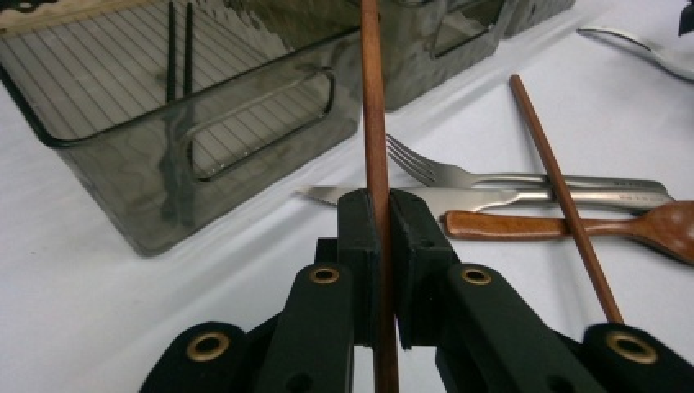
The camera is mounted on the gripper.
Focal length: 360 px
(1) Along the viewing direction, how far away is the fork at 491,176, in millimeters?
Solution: Around 221 mm.
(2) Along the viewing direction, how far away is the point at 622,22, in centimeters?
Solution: Around 38.6 cm.
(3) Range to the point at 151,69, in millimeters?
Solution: Around 257 mm.
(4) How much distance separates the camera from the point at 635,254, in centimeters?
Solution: Around 19.9 cm.
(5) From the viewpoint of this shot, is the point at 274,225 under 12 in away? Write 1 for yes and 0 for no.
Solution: 1
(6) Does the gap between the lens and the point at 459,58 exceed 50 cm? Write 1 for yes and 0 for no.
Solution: 0
